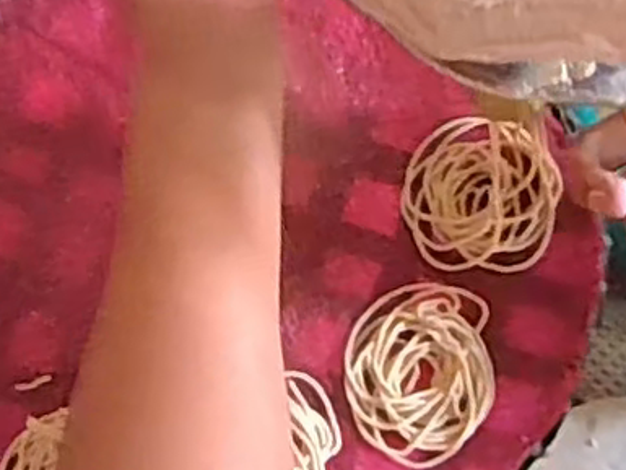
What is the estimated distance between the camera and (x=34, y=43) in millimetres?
477

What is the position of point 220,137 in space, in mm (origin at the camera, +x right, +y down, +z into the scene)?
(-34, -36, 363)

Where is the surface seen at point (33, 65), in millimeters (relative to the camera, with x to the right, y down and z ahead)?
(-136, -83, 474)

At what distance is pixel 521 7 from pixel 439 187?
0.17m

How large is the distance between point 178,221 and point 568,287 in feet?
0.63

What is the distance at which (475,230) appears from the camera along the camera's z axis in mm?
464

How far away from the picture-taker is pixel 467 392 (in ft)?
1.43

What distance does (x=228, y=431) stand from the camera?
0.34 m

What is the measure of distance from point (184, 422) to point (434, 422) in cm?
13.5

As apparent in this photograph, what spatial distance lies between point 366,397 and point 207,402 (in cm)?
11.2

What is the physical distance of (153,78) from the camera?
0.36 metres

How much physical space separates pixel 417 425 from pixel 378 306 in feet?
0.18

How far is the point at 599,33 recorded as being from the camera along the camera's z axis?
0.985 ft

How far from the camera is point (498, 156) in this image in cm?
46.9

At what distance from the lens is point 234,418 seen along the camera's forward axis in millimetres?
341

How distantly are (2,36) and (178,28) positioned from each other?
0.500 ft

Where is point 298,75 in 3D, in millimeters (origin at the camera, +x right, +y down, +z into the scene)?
(-8, -77, 487)

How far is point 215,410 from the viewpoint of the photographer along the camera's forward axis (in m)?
0.34
